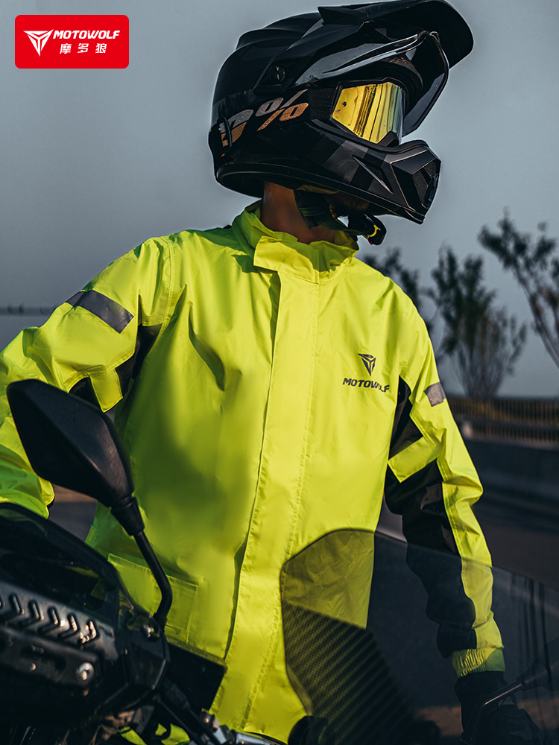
Between the jacket sleeve near (441, 509) and the motorcycle mirror near (83, 460), the more distant from the lens is the jacket sleeve.
The longest measurement of the motorcycle mirror near (83, 460) is around 0.27 metres.
Looking through the camera, the mirror stem is about 1.15 metres away.
Along the camera's viewing axis, the jacket collar is 1.61 metres out.
The 3D distance between the mirror stem near (158, 579) and the jacket collar near (291, 249) comes to 0.63 metres.
